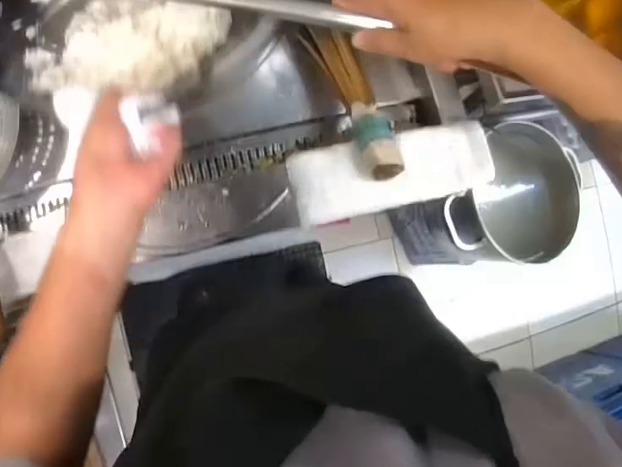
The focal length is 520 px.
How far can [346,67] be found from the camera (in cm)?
70.2

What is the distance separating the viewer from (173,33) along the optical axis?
52.0cm

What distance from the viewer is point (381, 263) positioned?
149.0cm

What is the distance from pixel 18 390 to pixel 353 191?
0.47 m

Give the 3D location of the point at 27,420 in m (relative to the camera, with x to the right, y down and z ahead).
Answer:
(-0.208, 0.142, 0.328)

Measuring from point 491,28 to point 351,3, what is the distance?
12.6 cm

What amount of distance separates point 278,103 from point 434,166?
0.25 metres

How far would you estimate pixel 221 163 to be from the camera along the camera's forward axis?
2.464 ft

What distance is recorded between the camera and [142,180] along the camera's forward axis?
0.39 m

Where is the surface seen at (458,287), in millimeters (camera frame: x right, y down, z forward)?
(485, 166, 1627)

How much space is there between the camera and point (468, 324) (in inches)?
63.92

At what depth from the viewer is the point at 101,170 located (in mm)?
373

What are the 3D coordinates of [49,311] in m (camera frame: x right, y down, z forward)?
(-0.196, 0.059, 0.353)

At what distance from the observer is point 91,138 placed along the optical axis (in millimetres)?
377

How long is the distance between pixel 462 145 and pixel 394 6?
1.307 feet

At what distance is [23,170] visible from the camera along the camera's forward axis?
0.70m
